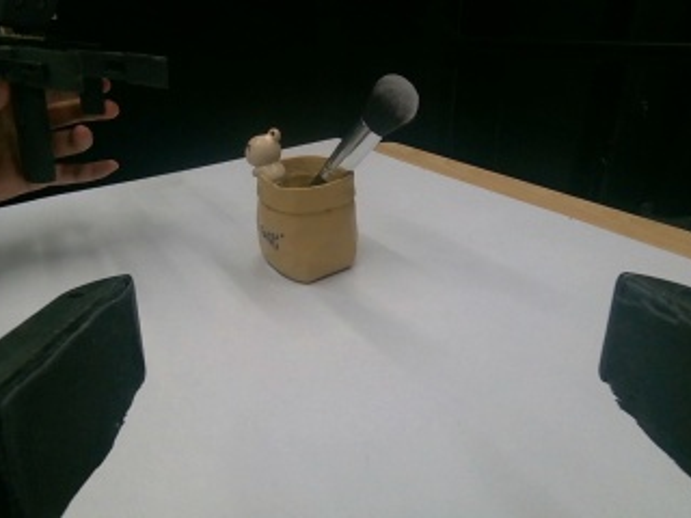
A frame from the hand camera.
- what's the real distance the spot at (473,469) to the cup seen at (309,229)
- around 190 mm
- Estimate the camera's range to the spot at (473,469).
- around 215 mm
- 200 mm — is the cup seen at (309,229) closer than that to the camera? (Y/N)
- N
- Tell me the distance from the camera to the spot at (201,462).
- around 219 mm
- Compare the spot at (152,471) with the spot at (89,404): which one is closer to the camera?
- the spot at (89,404)
